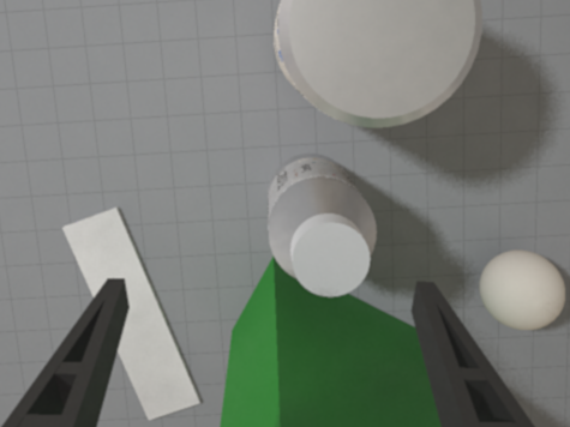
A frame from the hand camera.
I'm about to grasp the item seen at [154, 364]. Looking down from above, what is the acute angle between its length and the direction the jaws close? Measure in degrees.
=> 69 degrees
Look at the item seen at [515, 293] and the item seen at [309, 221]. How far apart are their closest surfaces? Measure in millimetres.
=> 80 mm
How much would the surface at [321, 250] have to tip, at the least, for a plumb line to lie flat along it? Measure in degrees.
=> 90 degrees
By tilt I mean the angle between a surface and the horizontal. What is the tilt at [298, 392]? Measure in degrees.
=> 90 degrees
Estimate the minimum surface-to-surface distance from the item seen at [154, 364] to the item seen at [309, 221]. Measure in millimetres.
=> 82 mm
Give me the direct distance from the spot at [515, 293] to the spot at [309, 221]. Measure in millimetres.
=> 139 mm
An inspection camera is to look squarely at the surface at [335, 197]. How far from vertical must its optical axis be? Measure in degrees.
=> 63 degrees
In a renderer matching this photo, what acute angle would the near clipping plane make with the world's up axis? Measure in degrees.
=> 74 degrees
